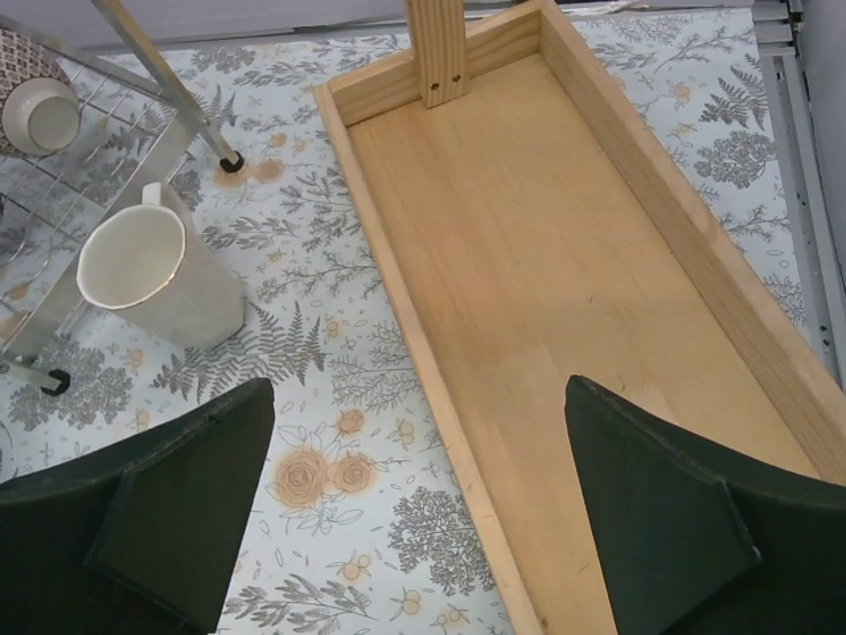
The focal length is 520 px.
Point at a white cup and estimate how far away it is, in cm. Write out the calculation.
Position in the image: (148, 270)
Endpoints: (111, 218), (203, 347)
Apparent size = √((203 − 111)² + (347 − 218)²) = 158 px
Physical size ≈ 11.8 cm
Depth = focal length × physical size / apparent size = 520 × 11.8 / 158 = 38.8 cm
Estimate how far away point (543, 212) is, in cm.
44.3
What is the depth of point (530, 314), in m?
0.41
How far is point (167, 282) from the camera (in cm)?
34.4
